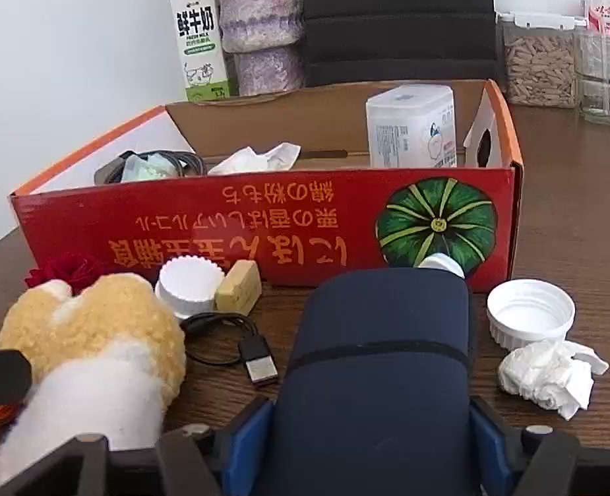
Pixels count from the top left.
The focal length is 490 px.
point (x=239, y=224) depth value: 258mm.
distance camera to point (x=95, y=358): 167mm.
estimated depth of point (x=136, y=214): 274mm.
farther object (point (x=334, y=340) | point (x=552, y=224)): Point (x=552, y=224).
point (x=24, y=299) compared to point (x=252, y=63), nearer: Point (x=24, y=299).
point (x=334, y=340) to point (x=24, y=299) straight line: 158mm.
